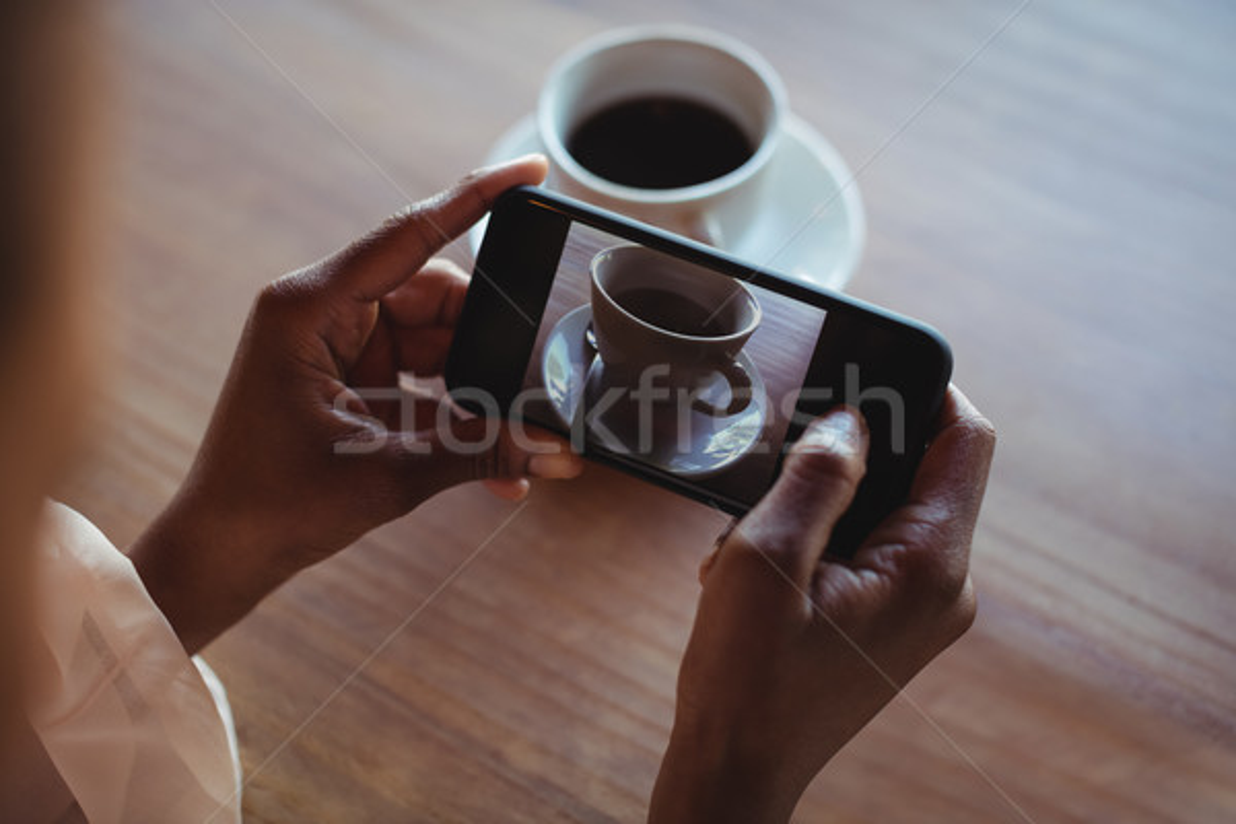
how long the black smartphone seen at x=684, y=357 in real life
14.2 cm
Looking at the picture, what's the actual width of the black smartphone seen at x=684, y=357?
7.1 cm
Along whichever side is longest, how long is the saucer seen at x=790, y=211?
13.6 cm
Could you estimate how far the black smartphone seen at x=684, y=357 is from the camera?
37.6 cm
